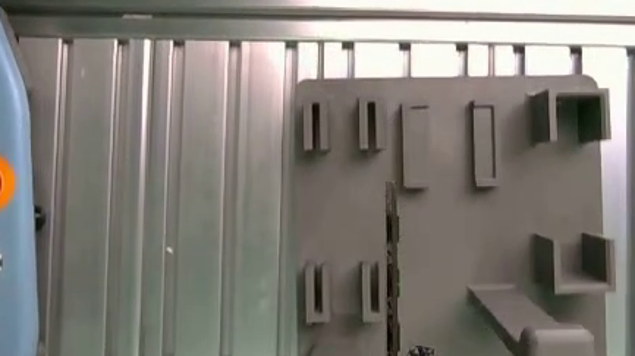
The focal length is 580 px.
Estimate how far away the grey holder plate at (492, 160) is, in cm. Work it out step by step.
Physical size ≈ 19.8 cm
Edge pixels: (297, 246), (606, 239)
Size in the image = √((606 - 297)² + (246 - 239)²) = 309 px
Distance from the camera = focal length × physical size / size in the image = 580 × 19.8 / 309 = 37.2 cm
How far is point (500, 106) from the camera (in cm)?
39.4
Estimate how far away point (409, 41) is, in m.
0.403
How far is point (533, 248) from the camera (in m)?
0.388
